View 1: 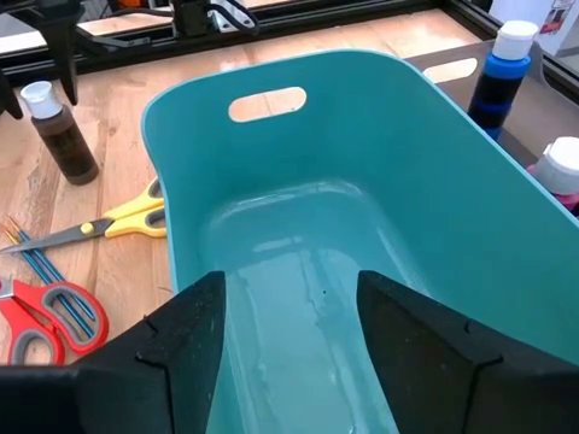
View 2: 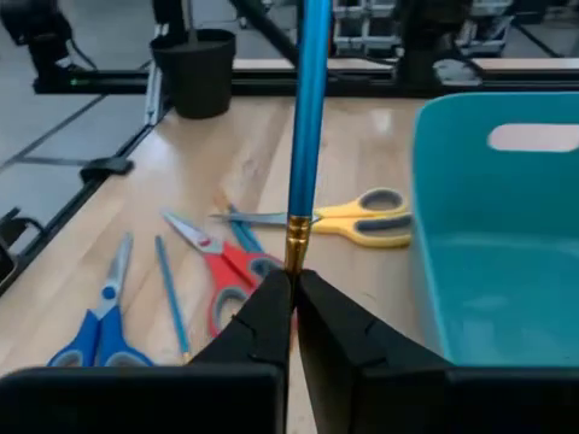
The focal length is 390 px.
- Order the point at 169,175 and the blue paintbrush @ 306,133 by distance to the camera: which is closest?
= blue paintbrush @ 306,133
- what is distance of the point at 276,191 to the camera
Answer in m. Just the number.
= 0.406
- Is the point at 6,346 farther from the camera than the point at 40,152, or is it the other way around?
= point at 40,152
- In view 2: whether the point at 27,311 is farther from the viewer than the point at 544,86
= No
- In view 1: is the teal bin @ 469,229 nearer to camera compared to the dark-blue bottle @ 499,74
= Yes
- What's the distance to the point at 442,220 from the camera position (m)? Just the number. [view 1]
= 0.266
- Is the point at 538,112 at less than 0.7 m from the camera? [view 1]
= Yes
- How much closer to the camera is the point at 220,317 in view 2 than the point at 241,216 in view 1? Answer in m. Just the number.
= 0.063
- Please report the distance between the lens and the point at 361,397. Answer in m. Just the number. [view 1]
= 0.243
